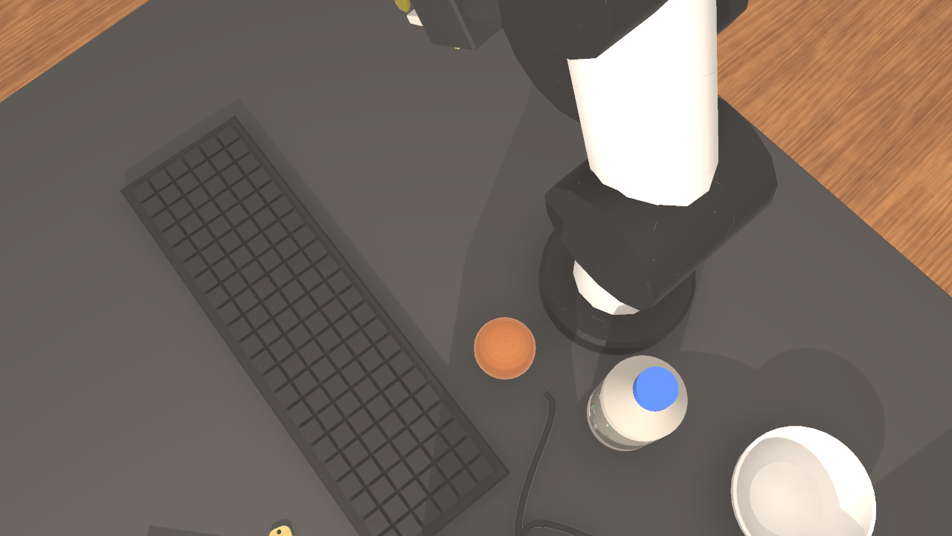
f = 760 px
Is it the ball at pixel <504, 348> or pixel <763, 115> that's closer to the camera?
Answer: The ball at pixel <504, 348>.
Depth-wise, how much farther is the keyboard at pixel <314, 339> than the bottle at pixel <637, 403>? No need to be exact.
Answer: ~13 cm.
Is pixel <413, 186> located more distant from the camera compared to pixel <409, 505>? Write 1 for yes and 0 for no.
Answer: 1
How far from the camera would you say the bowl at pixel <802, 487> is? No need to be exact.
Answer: ~65 cm.
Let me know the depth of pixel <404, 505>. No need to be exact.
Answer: ~63 cm.
